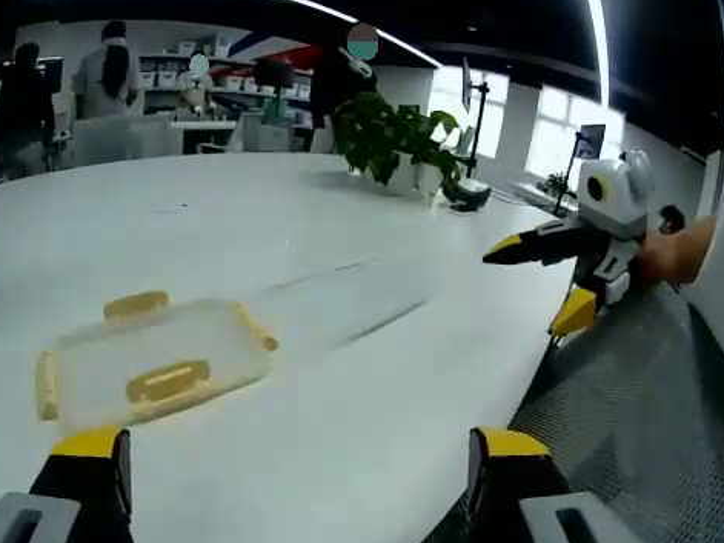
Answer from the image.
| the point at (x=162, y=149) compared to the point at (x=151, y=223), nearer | point at (x=151, y=223) |
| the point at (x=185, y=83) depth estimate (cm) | 359.0 |
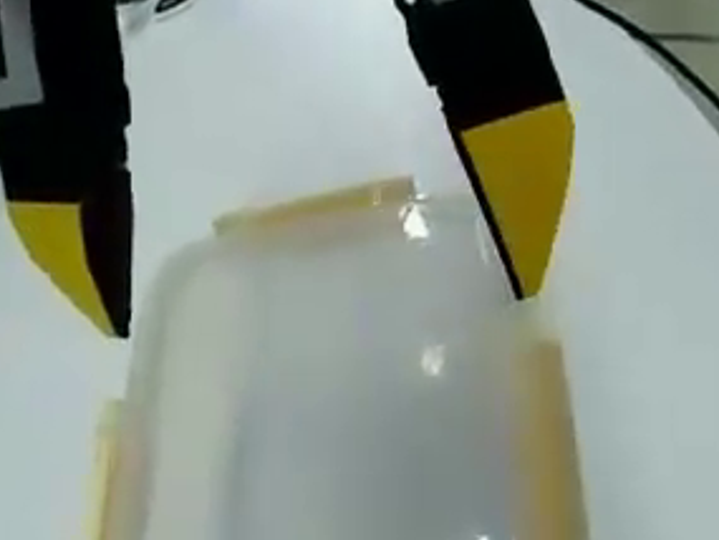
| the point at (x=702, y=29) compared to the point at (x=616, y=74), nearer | point at (x=616, y=74) |
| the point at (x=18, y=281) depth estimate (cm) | 32.4 |
